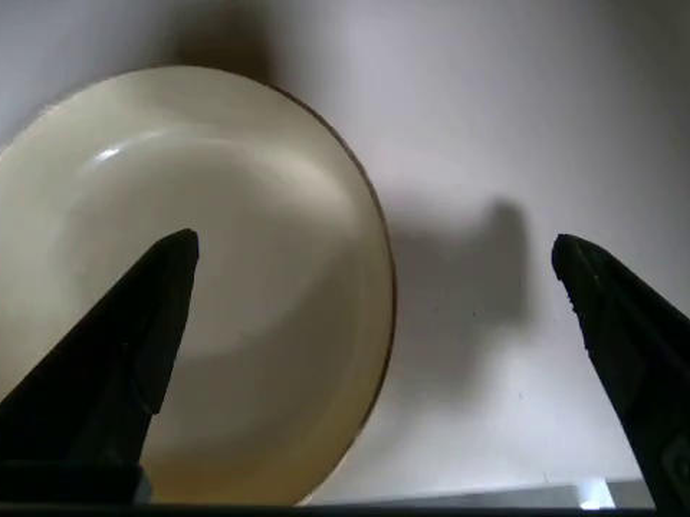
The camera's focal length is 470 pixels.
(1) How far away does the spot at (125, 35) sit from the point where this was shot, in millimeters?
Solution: 189 mm
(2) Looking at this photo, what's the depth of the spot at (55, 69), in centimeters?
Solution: 19.1 cm
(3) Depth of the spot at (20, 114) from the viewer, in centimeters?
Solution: 19.0 cm
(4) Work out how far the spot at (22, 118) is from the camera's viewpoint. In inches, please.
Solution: 7.4 in
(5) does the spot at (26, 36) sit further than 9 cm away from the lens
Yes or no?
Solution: yes
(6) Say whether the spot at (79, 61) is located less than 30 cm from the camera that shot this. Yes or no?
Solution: yes
